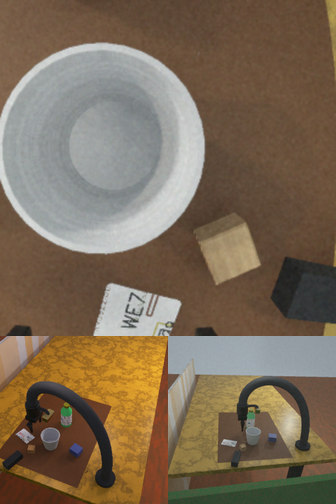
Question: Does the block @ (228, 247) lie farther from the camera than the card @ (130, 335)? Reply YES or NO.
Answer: NO

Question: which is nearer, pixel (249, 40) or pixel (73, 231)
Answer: pixel (73, 231)

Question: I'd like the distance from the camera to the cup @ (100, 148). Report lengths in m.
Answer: 0.214

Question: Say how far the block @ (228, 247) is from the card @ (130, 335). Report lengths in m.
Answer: 0.103

